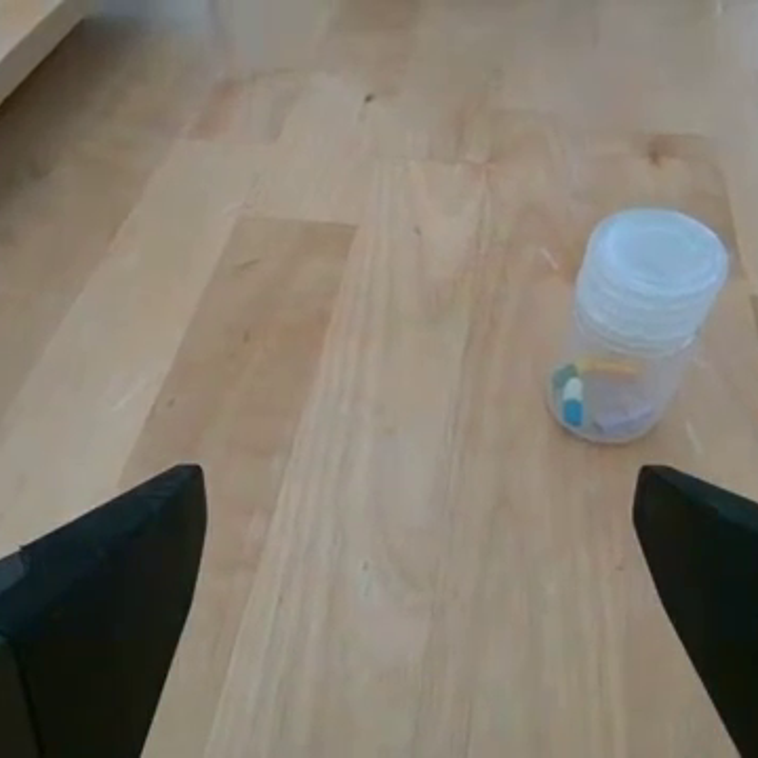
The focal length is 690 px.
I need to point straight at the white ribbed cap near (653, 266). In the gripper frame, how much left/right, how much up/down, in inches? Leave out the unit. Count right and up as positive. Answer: [+2.3, +1.1]
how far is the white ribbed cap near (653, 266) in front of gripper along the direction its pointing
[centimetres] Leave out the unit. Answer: 6.1
